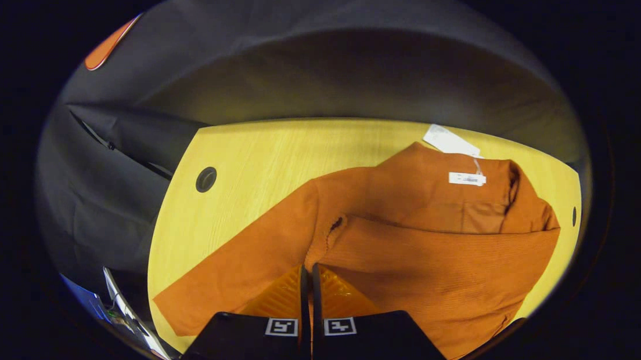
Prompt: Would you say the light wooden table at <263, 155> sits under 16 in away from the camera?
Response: yep

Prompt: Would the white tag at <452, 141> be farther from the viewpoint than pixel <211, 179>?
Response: nope

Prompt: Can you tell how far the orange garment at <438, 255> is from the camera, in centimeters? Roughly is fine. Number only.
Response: 14

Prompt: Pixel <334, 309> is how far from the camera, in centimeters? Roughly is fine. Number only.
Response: 8

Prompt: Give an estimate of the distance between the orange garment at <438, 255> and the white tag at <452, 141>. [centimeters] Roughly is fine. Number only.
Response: 17

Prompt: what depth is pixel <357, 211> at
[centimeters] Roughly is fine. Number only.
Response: 19

